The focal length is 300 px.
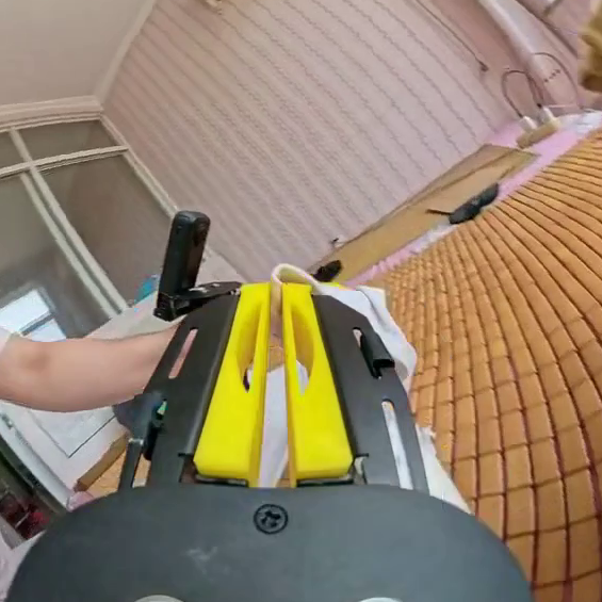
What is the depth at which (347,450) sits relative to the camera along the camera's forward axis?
0.063 m

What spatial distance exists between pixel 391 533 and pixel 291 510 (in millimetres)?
19

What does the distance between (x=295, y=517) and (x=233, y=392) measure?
36 millimetres

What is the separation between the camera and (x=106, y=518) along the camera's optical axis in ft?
0.128

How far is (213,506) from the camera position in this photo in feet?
0.149

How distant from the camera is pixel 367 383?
7.8 cm

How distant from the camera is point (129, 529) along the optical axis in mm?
39

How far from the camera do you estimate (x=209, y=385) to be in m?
0.074

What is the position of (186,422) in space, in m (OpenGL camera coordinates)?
(-0.027, -0.029, -0.064)

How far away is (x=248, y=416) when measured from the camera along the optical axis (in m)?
0.069

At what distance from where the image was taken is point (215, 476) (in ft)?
0.188

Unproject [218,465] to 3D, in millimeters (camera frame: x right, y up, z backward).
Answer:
(-17, -36, -58)

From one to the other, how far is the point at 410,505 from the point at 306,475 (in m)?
0.023

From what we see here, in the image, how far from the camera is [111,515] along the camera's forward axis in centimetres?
4.0

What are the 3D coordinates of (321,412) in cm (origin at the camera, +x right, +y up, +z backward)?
(0.5, -2.8, -7.1)
